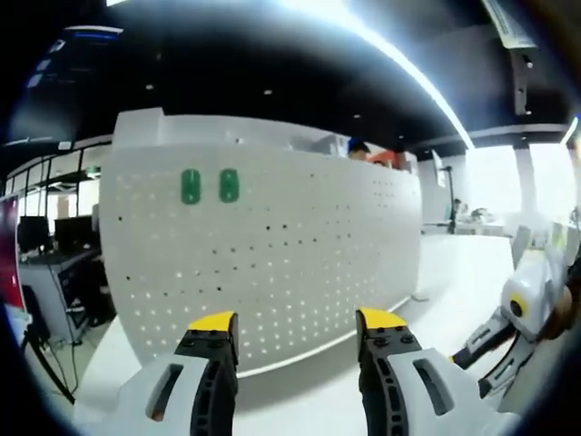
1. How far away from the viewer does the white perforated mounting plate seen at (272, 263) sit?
0.27 metres.
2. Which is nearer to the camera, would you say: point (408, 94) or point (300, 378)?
Point (300, 378), it seems.
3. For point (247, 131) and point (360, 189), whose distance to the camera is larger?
Point (247, 131) lies farther out.
